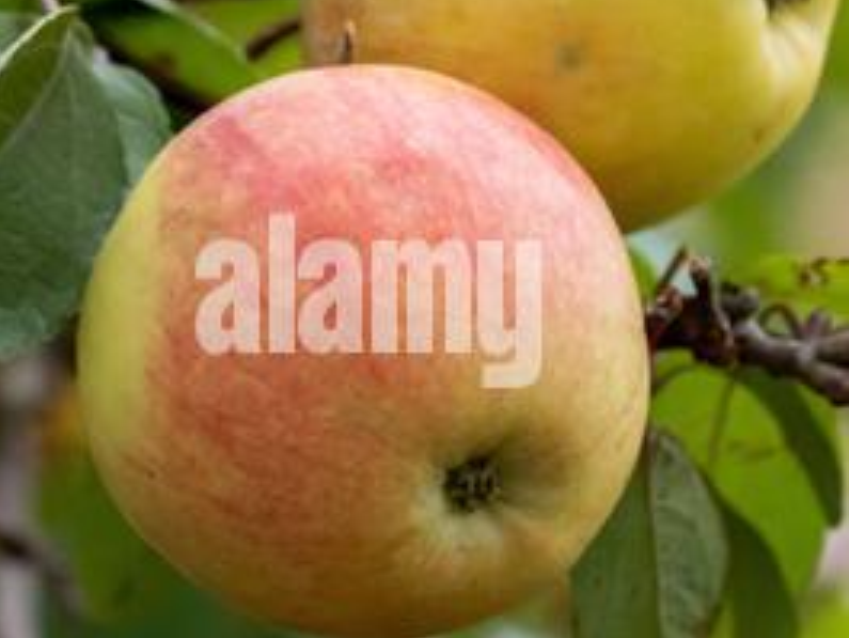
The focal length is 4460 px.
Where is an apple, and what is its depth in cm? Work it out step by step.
Location: (347, 392)
Edge pixels: (232, 104), (494, 610)
Span in the image = √((494 − 232)² + (610 − 104)²) = 570 px
Physical span ≈ 7.2 cm
Distance from the camera = focal length × physical span / span in the image = 4460 × 7.2 / 570 = 56.3 cm
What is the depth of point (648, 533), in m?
0.628
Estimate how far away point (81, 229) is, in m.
0.593
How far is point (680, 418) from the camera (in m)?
0.649
